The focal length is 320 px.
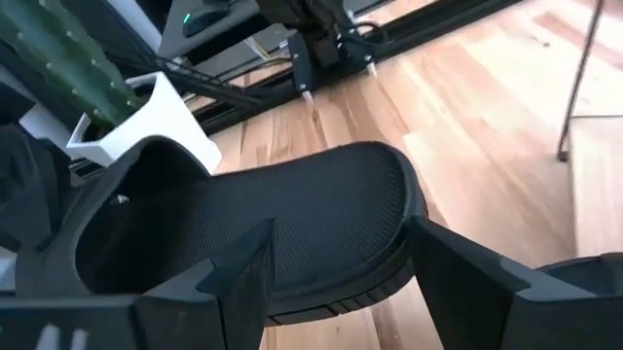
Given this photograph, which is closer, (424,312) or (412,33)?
(424,312)

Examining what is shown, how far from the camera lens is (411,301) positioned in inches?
10.09

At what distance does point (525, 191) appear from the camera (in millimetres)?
281

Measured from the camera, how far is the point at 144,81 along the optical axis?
42.2cm

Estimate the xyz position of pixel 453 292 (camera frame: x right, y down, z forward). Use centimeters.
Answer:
(3.4, 2.9, 7.8)

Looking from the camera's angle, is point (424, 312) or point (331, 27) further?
point (331, 27)

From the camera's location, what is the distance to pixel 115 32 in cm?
275.8

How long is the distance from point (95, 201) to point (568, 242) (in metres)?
0.315

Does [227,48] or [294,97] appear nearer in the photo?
[294,97]

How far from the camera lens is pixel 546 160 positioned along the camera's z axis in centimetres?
29.2

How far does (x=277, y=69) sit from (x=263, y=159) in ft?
0.767

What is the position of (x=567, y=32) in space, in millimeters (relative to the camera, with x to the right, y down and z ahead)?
(310, -180, 388)

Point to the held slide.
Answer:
(283, 233)

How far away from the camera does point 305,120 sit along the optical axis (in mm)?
475

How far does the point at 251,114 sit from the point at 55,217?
15.65 inches

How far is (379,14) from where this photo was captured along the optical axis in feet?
1.951

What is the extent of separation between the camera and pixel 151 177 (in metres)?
0.192

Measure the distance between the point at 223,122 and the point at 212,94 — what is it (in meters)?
0.054
